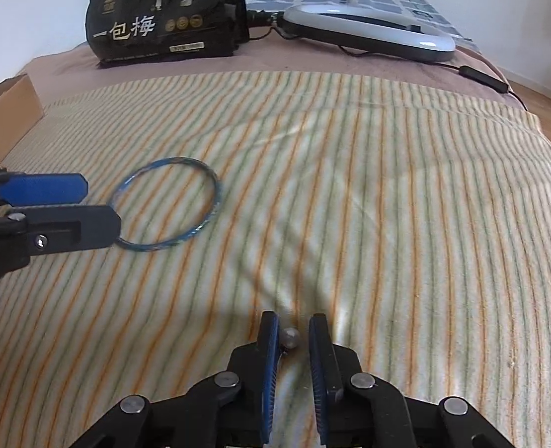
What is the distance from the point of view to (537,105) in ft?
3.251

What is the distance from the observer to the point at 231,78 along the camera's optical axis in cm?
26.2

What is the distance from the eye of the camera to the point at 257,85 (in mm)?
251

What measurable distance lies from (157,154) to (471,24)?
162.8 cm

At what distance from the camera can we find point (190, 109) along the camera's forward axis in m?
0.232

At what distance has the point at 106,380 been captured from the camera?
0.348 ft

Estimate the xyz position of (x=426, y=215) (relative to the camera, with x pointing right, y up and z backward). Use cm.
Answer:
(8.1, 0.6, -15.1)

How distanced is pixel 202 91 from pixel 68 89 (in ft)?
0.834

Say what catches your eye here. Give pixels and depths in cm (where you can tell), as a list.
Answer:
- small pearl bead (290, 337): 11.4 cm
- bangle (167, 205)

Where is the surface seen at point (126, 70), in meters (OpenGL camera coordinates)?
(-0.198, 0.204, -0.334)

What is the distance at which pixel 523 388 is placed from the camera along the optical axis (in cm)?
8.8

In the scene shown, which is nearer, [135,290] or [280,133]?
[135,290]

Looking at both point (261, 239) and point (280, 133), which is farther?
point (280, 133)

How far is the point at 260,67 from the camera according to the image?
293 mm

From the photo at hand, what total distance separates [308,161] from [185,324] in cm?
11.6

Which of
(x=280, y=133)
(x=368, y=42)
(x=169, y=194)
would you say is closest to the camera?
(x=169, y=194)

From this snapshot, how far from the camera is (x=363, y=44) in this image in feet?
0.967

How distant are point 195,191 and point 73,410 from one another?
0.438ft
